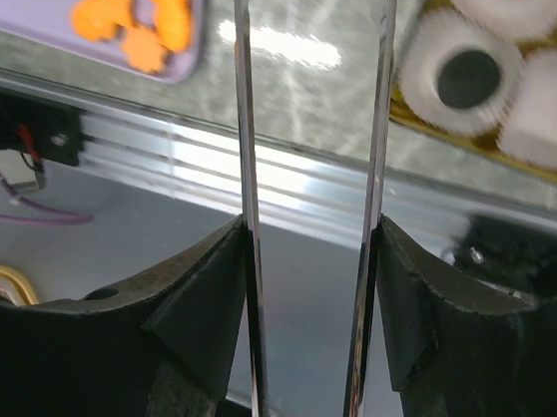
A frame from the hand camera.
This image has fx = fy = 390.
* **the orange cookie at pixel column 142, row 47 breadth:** 0.04 metres
